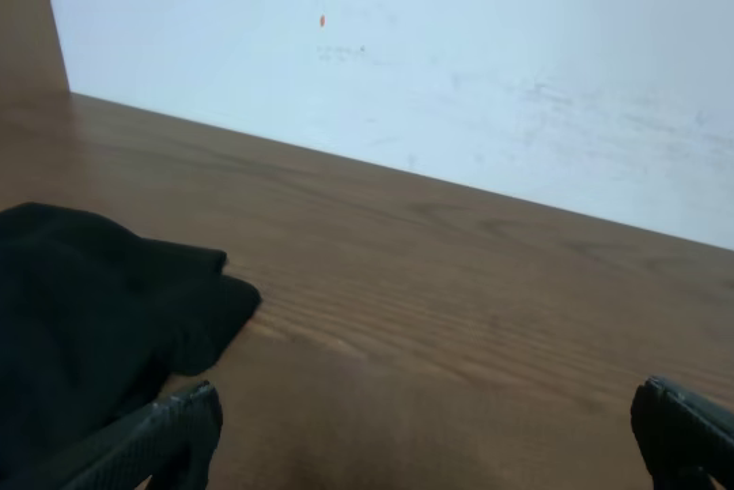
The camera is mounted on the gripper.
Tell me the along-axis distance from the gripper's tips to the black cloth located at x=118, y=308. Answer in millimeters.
About 143 mm, forward only.

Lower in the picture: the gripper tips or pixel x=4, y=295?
In the picture, the gripper tips appear lower than pixel x=4, y=295.

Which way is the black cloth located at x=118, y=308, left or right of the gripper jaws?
Hmm, left.

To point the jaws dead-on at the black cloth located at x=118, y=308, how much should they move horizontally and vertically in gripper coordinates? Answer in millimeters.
Move 181 mm left and 73 mm down.

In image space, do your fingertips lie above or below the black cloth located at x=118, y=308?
In the frame, the fingertips are below the black cloth located at x=118, y=308.

